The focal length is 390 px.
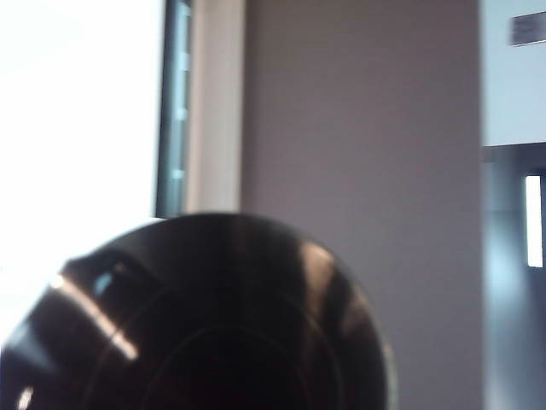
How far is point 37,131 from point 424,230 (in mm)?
383

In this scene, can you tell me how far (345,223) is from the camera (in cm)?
46.6

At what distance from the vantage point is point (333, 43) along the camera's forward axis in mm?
494

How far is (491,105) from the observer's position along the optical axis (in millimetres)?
1773

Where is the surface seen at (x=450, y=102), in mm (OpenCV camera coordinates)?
(193, -113, 436)

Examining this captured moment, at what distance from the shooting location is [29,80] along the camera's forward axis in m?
0.295

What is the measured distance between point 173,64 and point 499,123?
5.796ft

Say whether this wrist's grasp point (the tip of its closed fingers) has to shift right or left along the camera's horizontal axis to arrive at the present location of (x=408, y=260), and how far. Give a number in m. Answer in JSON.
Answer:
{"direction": "right", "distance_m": 0.155}

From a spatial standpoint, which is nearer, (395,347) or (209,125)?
(395,347)

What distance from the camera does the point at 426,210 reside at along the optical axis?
435mm

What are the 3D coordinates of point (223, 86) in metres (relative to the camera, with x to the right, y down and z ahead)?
(-0.072, -0.153, 0.510)

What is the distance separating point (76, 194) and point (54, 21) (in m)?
0.141

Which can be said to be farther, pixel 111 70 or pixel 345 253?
pixel 345 253

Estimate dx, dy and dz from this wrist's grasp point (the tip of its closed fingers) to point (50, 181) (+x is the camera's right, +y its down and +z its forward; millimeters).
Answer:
(-172, -55, 215)

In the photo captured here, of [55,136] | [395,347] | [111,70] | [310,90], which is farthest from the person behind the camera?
[310,90]

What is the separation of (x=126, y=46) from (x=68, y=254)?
213mm

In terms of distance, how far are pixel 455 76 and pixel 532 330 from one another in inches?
119.26

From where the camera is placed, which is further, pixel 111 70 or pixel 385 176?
pixel 385 176

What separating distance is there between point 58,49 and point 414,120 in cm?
36.2

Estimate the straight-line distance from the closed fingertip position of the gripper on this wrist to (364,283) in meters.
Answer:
0.377

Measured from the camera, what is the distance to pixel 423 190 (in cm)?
43.8

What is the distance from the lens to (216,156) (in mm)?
505

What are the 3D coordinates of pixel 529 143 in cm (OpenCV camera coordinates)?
(116.4, -28.1, 180.5)

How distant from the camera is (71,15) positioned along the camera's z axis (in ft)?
1.087

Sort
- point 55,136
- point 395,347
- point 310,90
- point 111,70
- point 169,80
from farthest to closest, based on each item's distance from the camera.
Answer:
1. point 310,90
2. point 169,80
3. point 395,347
4. point 111,70
5. point 55,136

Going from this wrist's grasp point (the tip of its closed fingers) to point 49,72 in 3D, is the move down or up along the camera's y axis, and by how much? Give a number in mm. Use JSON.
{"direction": "up", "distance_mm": 142}

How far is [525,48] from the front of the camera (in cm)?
162.8
